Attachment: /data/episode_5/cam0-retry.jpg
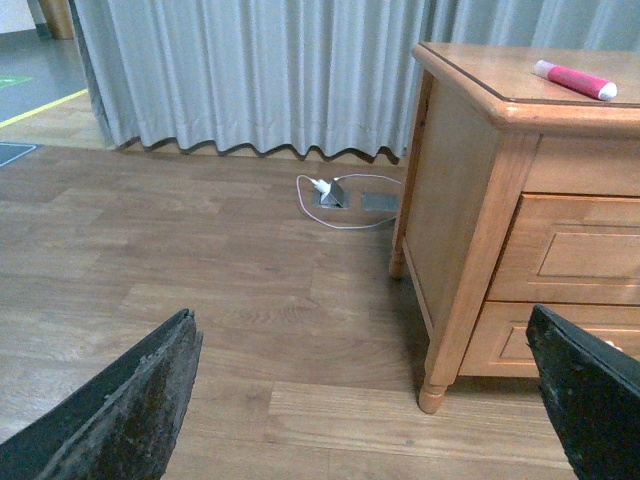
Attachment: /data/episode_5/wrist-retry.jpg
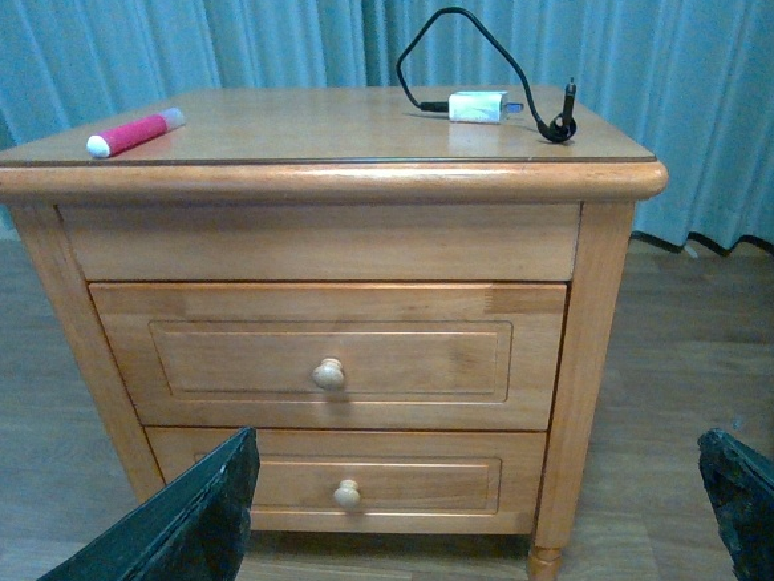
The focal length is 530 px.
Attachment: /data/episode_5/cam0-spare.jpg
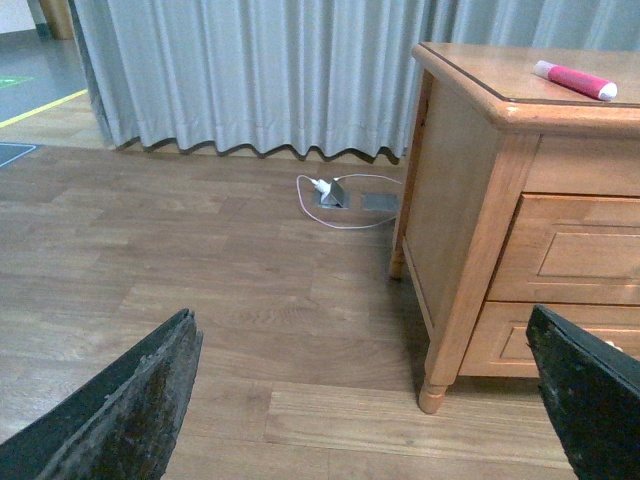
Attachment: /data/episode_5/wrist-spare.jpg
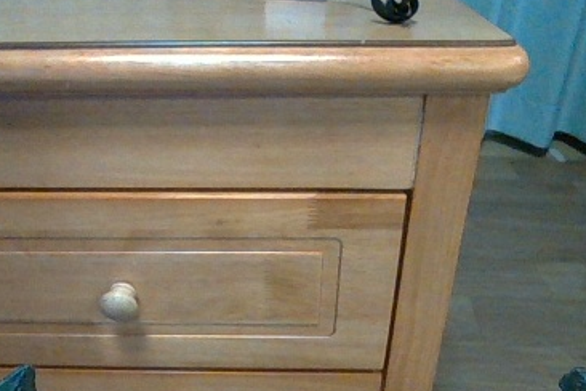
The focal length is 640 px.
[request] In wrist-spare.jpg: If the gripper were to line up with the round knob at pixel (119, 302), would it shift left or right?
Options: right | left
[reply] left
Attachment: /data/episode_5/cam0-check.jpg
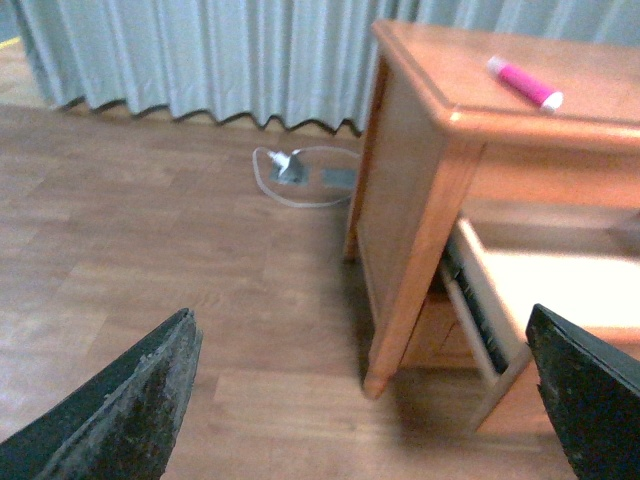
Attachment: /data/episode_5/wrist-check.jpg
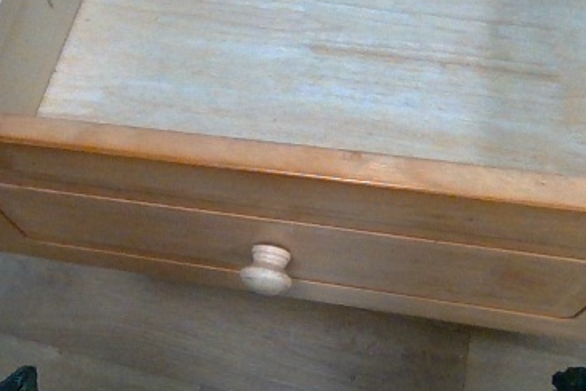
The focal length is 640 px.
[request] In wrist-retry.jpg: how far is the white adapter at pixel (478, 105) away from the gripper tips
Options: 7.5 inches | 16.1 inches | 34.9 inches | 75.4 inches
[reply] 16.1 inches
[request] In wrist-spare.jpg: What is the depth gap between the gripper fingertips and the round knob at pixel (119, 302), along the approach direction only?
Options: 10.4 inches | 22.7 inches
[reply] 10.4 inches
